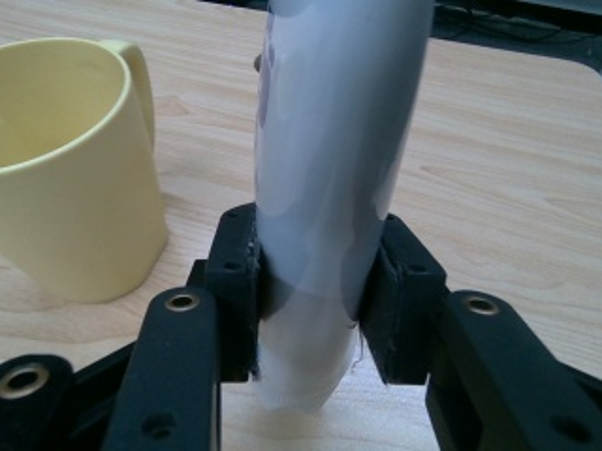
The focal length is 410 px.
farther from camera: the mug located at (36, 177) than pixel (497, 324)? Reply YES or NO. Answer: YES.
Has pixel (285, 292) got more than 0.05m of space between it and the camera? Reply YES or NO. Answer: YES.
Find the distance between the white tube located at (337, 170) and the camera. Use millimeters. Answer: Approx. 67mm.
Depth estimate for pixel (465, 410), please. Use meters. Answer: Approx. 0.070m.
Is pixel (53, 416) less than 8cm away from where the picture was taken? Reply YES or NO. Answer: YES.
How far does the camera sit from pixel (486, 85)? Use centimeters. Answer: Approx. 33.3cm.
